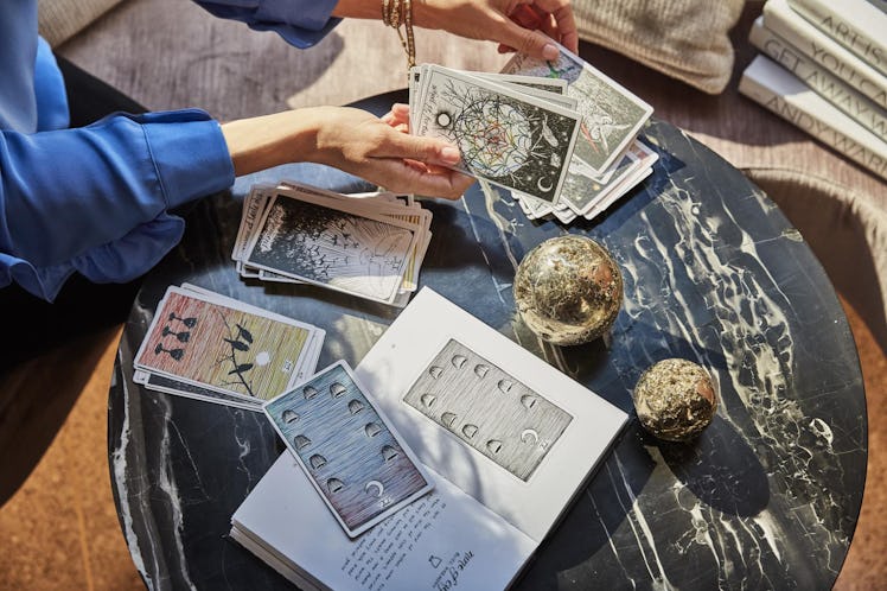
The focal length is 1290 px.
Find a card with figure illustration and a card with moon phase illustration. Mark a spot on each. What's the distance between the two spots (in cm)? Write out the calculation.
Card with figure illustration: pixel (223, 345), depth: about 95.2 cm
Card with moon phase illustration: pixel (348, 449), depth: about 89.9 cm
Offset across the image: about 11.9 cm
Depth offset = 95.2 - 89.9 = 5.3 cm
Total distance = sqrt(offset across the image^2 + depth offset^2) = sqrt(11.9^2 + 5.3^2) = 13.0 cm
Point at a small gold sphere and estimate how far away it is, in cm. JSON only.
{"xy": [675, 399], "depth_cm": 87.4}
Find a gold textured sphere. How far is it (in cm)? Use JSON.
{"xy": [568, 290], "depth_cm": 87.9}
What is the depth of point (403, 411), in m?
0.917
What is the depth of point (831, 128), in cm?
119.3
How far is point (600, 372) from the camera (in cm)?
94.3
